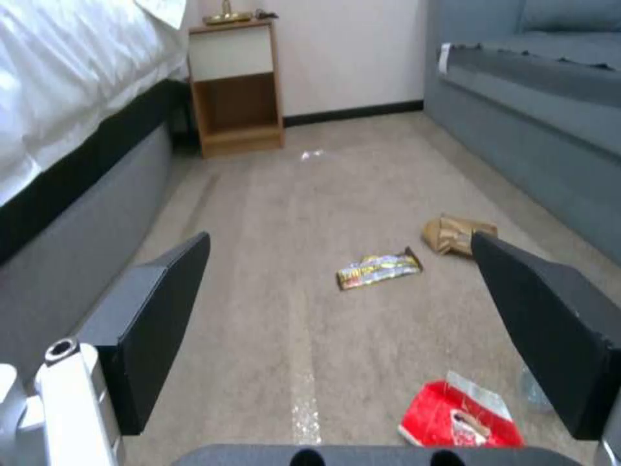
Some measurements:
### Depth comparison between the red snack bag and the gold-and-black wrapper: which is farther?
Looks like the gold-and-black wrapper.

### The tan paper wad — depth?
Somewhere near 782mm.

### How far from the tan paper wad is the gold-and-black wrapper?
Somewhere around 206mm.

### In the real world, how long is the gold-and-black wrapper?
Roughly 205mm.

